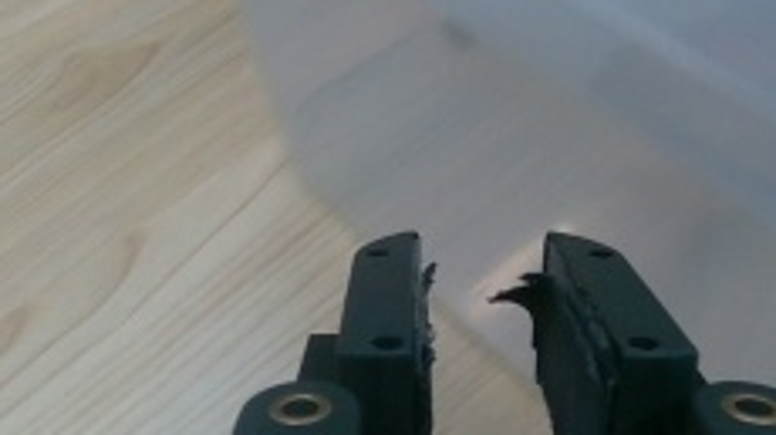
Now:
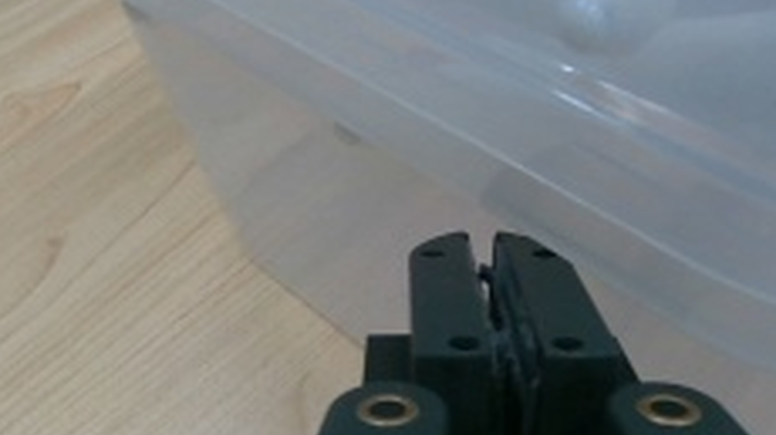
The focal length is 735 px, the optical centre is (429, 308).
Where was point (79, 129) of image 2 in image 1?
[158, 101]
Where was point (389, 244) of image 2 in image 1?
hidden
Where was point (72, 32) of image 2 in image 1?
out of view
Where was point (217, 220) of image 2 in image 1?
[327, 226]
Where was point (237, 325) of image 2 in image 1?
hidden
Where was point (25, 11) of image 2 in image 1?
out of view
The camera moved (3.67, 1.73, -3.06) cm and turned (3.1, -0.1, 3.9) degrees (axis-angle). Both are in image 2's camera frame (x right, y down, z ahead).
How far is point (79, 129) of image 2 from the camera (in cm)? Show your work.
Match in image 1: (158, 101)
Lens distortion: small
Without the rotation = (158, 101) rotated by (-3.1, 0.1, -3.9) degrees = (151, 162)
Shift in x = 151 - 79 = 72 px
Pixels from centre = 151 - 429 = -278 px
Depth = (focal length * move right - pixels from centre * move ahead) / shift = (735 * 3.67 - (-278) * (-3.06)) / 72 = (2697.45 - 850.68) / 72 = 1846.77 / 72 = 25.6 cm
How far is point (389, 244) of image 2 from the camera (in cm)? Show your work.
Match in image 1: hidden, so can't triangulate
Depth ~ 15.9 cm
